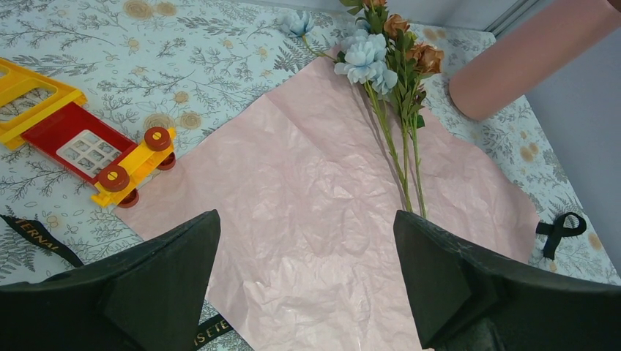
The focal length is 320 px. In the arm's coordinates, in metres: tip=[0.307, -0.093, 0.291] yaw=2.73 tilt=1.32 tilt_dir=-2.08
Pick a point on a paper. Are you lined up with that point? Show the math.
Paper: at (290, 171)
Spot straight below the gripper: (228, 281)
Offset right in the picture ≈ 0.072 m
Offset up in the picture ≈ 0.160 m
Picture right, in the arm's axes = (cos(yaw), sin(yaw)) = (cos(2.73), sin(2.73)) = (-0.916, 0.400)
Picture up, in the arm's axes = (-sin(yaw), cos(yaw)) = (-0.400, -0.916)
Move = offset right × picture right + offset up × picture up = 0.072 × (-0.916, 0.400) + 0.160 × (-0.400, -0.916) = (-0.130, -0.118) m
Target = tip + move = (0.307, -0.093) + (-0.130, -0.118) = (0.177, -0.211) m
Distance to move = √((-0.130)² + (-0.118)²) = 0.176 m
Lined up (within 0.02 m)? 0.176 ≥ 0.02, so no
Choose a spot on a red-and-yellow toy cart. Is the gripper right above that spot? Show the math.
Red-and-yellow toy cart: at (80, 155)
Spot straight below the gripper: (228, 281)
Offset right in the picture ≈ -0.189 m
Offset up in the picture ≈ 0.133 m
Picture right, in the arm's axes = (cos(yaw), sin(yaw)) = (cos(2.73), sin(2.73)) = (-0.916, 0.400)
Picture up, in the arm's axes = (-sin(yaw), cos(yaw)) = (-0.400, -0.916)
Move = offset right × picture right + offset up × picture up = -0.189 × (-0.916, 0.400) + 0.133 × (-0.400, -0.916) = (0.120, -0.197) m
Target = tip + move = (0.307, -0.093) + (0.120, -0.197) = (0.427, -0.290) m
Distance to move = √(0.120² + (-0.197)²) = 0.231 m
Lined up (within 0.02 m)? 0.231 ≥ 0.02, so no
